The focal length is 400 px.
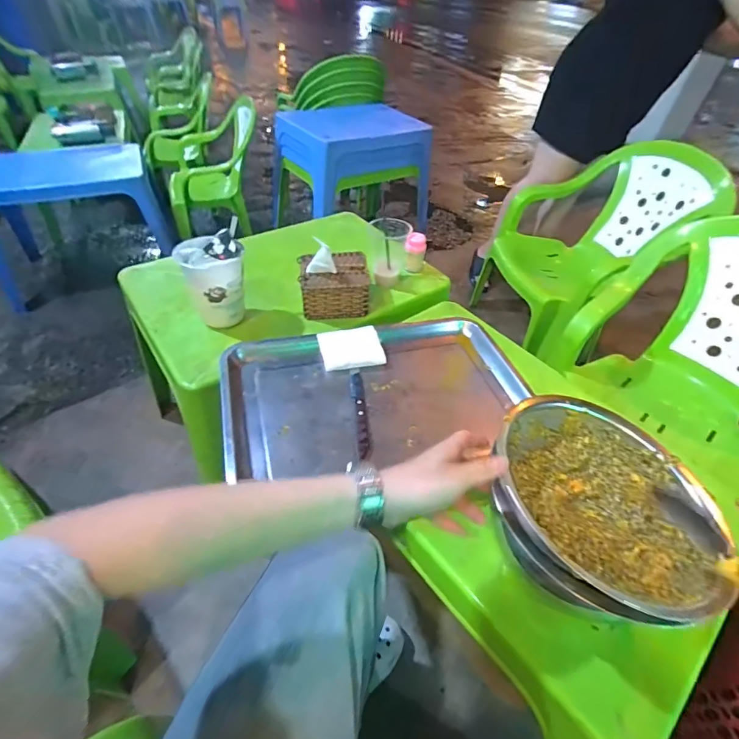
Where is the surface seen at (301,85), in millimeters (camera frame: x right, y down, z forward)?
(-313, -1305, 1840)

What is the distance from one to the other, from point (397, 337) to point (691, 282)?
2.511 feet

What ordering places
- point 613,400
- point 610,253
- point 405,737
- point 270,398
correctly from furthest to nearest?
point 610,253 > point 613,400 > point 405,737 > point 270,398

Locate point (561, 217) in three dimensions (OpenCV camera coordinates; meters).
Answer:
(0.831, -0.657, 1.730)

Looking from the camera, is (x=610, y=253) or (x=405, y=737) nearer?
(x=405, y=737)

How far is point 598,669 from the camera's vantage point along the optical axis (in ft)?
1.372

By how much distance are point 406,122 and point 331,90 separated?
1.213 feet

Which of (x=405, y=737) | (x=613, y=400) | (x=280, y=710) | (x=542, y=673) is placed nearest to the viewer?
(x=280, y=710)

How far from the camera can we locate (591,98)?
4.606 feet

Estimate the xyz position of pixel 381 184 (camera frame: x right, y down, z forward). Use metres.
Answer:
(0.074, -1.095, 2.369)

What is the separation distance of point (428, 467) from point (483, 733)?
0.723 m

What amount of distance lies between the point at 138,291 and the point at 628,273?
1.113m

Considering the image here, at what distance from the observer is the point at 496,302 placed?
175.8 centimetres

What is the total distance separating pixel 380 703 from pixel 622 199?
1555 mm

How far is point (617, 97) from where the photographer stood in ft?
4.546

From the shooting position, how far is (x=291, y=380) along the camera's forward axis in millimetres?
655

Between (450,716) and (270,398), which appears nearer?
(270,398)

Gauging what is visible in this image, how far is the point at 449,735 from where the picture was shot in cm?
75.3

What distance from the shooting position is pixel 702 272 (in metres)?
0.945

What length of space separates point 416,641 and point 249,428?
62.1 centimetres

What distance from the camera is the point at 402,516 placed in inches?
13.64

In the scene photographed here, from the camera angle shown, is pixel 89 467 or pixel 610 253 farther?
pixel 610 253

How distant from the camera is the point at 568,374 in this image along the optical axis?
3.149 feet
